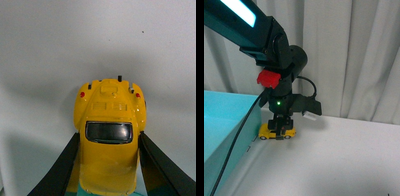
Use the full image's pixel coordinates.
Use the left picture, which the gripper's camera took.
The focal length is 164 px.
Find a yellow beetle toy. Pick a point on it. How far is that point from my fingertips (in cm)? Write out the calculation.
Where the fingertips would meet: pixel (106, 134), depth ~ 10.2 cm
Yellow beetle toy: pixel (109, 135), depth ~ 8.6 cm
Forward = object depth - fingertip depth = 8.6 - 10.2 = -1.6 cm
Right of the fingertips ~ 0.0 cm
Down from the fingertips ~ -0.3 cm
Total distance = sqrt(forward**2 + right**2 + down**2) = sqrt((-1.6)**2 + 0.0**2 + (-0.3)**2) = 1.6 cm
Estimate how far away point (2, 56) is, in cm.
13.4
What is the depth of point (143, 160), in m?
0.083
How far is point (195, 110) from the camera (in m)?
0.113
